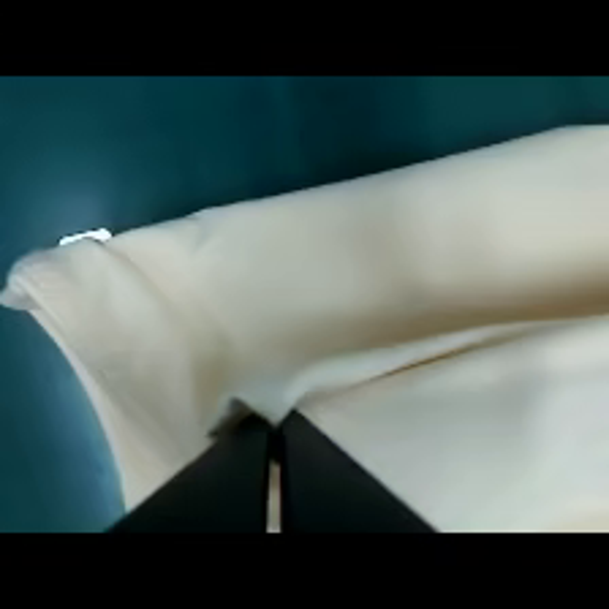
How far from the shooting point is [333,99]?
23.5 cm

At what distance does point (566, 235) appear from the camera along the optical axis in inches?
8.78

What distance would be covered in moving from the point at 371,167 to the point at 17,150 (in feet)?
0.411

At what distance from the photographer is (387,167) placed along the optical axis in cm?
23.9

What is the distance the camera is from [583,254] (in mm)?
225

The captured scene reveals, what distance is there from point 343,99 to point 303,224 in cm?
5.6

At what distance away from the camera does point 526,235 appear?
22.1cm

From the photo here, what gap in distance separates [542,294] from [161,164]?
5.53 inches

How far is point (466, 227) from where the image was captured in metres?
0.218

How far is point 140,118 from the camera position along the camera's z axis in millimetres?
230

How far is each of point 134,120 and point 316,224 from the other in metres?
0.076

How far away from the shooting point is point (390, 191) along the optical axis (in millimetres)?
215

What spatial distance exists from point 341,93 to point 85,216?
0.101m

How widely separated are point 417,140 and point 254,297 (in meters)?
0.087

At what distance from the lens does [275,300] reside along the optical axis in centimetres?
21.2

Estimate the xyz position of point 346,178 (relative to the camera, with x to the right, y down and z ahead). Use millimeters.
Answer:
(23, -50, 238)

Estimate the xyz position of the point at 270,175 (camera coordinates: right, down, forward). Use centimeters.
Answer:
(-0.5, -5.0, 23.5)

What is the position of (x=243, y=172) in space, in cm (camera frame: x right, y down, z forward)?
(-1.5, -5.1, 23.5)
